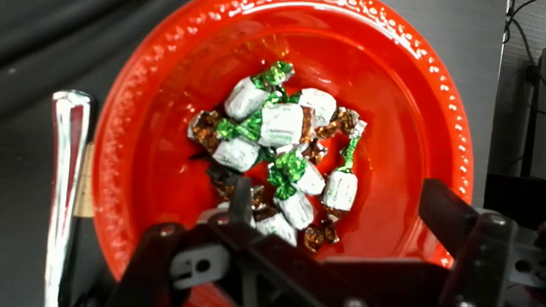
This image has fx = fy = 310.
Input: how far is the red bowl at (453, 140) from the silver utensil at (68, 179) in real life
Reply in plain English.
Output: It's about 19.0 cm.
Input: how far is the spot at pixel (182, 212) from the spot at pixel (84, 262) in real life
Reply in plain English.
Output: It's about 5.9 cm.
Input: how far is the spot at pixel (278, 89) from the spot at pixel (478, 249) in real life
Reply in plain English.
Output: It's about 11.0 cm.
